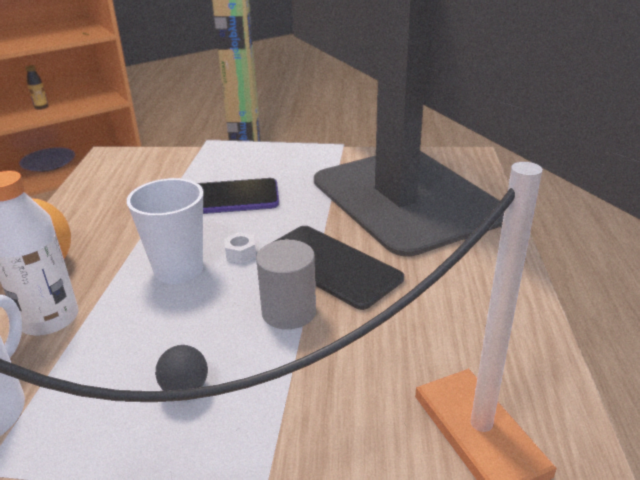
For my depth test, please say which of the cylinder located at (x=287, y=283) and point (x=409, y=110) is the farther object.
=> point (x=409, y=110)
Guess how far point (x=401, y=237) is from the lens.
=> 67.7 cm
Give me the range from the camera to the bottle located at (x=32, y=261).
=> 53.2 cm
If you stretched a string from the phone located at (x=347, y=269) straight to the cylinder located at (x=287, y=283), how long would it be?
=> 10.9 cm
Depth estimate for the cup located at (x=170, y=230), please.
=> 58.8 cm
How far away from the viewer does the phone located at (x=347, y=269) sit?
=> 63.2 cm
